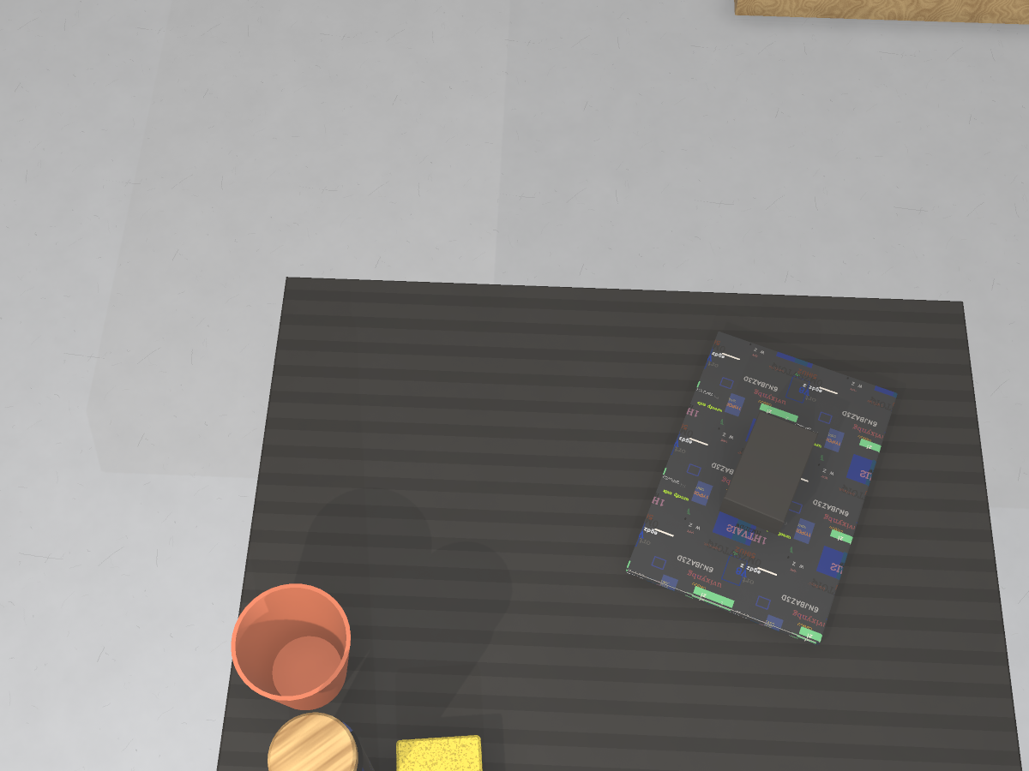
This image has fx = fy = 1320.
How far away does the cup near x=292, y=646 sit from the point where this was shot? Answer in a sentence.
The depth of the cup near x=292, y=646 is 100.6 cm.
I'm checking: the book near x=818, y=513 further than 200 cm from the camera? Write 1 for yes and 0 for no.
0
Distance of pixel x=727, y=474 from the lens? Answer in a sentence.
The distance from the camera to pixel x=727, y=474 is 106.4 cm.
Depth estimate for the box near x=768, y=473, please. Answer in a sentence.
The camera sees the box near x=768, y=473 at a depth of 103.3 cm.
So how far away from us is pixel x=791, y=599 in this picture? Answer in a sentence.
The estimated depth of pixel x=791, y=599 from the camera is 101.7 cm.
